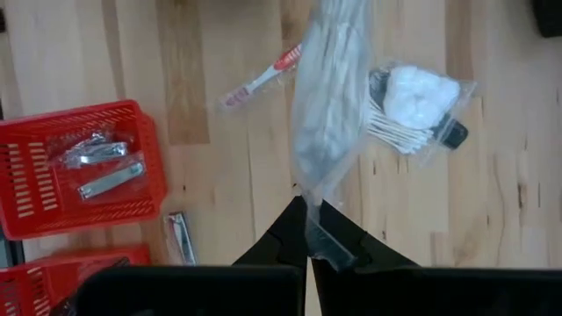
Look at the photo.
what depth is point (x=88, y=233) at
That's 33.0 cm.
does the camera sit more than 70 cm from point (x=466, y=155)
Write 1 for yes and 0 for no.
0
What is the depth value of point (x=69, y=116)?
Around 26.8 cm.
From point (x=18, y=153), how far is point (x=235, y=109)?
The distance is about 22.7 cm.
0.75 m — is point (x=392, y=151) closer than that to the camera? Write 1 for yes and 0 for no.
1
